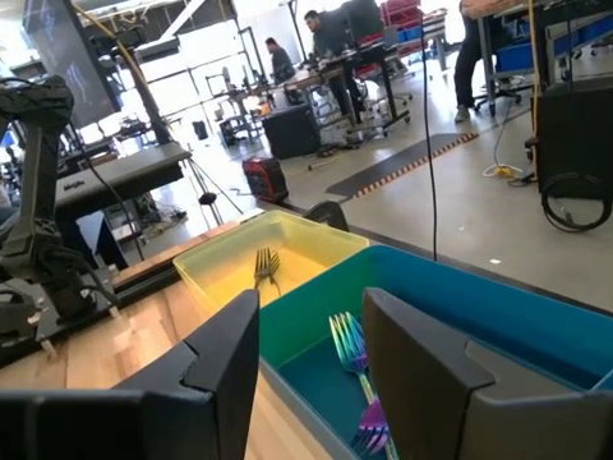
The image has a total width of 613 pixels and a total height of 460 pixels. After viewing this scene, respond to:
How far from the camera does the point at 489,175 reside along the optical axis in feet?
9.108

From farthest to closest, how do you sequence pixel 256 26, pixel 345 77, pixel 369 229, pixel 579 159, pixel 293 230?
pixel 256 26
pixel 345 77
pixel 369 229
pixel 579 159
pixel 293 230

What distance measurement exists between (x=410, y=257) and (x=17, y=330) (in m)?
0.519

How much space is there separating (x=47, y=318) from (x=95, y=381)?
21.8cm

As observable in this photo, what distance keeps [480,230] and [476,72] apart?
2.466 meters

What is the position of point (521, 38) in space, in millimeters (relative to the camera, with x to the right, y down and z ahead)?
(1743, -1553, 3462)

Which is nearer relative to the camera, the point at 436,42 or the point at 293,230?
the point at 293,230

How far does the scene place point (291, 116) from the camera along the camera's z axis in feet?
14.939

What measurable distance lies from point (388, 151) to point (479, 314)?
11.999 feet

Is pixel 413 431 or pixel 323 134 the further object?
pixel 323 134

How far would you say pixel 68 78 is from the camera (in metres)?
1.056

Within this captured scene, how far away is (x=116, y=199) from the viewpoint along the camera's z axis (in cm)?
102.5

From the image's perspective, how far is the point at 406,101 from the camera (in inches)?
204.06

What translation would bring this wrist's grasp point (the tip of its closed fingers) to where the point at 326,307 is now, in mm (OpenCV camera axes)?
(18, 65, 340)

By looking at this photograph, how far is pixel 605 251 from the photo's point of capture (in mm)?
1752

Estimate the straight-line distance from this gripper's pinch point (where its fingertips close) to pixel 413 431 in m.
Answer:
0.040

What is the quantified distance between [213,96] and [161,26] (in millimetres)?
1033

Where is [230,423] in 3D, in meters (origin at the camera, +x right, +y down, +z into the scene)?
(-0.013, 0.032, 0.067)

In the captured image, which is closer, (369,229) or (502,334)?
(502,334)

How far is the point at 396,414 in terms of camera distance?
0.086 metres

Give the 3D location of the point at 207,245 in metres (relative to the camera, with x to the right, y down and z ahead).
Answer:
(-0.159, 0.025, 0.651)

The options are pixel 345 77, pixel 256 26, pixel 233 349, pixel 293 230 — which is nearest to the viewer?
pixel 233 349

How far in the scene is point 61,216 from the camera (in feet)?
3.177

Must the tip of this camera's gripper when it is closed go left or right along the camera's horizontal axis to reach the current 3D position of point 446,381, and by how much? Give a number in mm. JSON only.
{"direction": "right", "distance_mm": 19}

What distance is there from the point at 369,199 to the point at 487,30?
1.822 meters

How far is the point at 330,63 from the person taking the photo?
4.111 metres

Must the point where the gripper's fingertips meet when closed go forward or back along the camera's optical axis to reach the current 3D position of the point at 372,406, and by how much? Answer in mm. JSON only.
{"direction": "forward", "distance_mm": 224}
